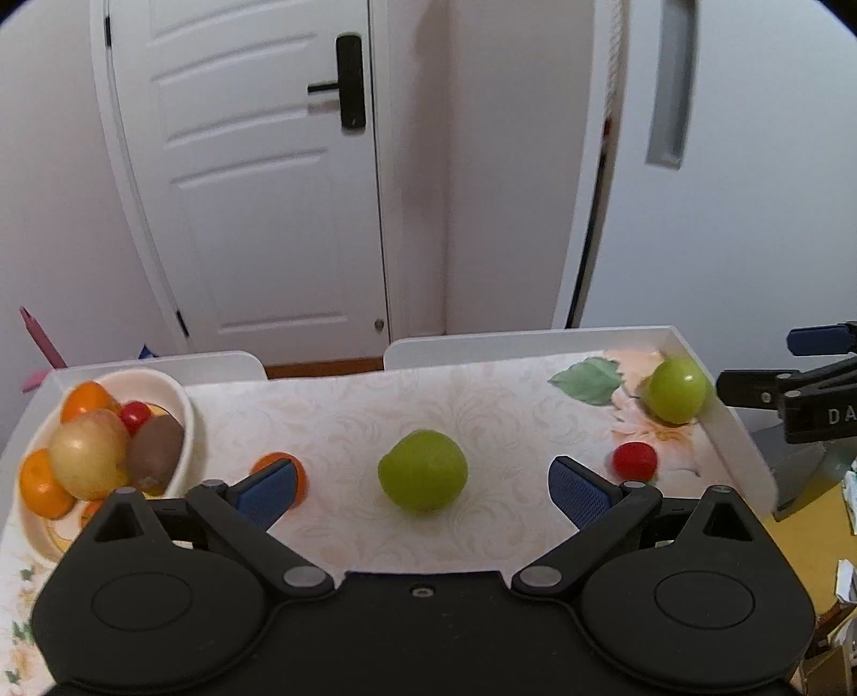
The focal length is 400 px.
Before the grasp: does the green apple @ (423, 472) fit within a 1.1 inches grip aperture? Yes or no?
no

what is distance of the red tomato @ (135, 414) to the camera
[inches]
roughly 10.6 inches

From the white bowl @ (126, 385), how far is the red tomato @ (135, 414), in inches?
roughly 2.1 inches

